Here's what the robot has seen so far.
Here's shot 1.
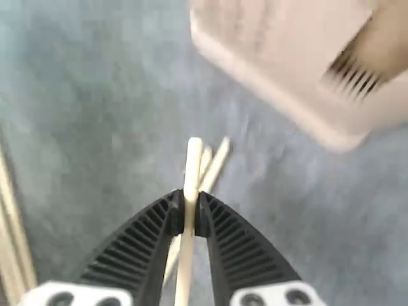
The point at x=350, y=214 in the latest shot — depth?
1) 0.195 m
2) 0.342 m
1
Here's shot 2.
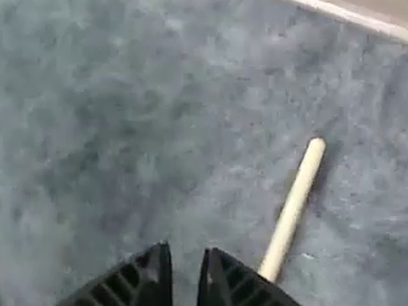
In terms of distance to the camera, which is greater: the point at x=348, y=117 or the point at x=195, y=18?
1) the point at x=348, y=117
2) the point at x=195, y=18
2
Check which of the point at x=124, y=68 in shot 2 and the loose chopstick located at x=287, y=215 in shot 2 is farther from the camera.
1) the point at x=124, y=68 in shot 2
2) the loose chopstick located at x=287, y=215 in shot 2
1
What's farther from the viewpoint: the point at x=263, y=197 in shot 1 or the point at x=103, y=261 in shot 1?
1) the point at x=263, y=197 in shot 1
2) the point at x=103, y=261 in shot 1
1
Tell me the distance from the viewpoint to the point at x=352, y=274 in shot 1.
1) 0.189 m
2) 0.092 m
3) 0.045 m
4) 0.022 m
1
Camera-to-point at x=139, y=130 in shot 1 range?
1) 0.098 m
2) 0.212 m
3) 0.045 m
2
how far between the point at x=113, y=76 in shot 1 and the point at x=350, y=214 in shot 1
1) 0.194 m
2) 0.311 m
1
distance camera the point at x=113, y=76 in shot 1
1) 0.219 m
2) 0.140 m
1
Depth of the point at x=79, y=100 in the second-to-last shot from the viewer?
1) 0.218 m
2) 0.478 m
1
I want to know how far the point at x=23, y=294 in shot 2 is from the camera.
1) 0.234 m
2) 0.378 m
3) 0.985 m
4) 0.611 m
1
